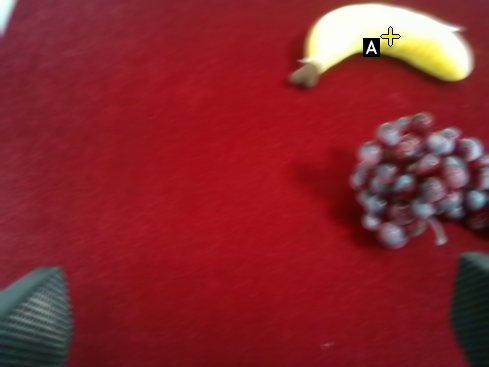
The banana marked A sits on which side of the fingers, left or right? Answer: Right.
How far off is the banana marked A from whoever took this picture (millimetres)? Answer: 486mm.
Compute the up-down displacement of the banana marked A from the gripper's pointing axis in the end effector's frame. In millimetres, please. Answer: Up 20mm.
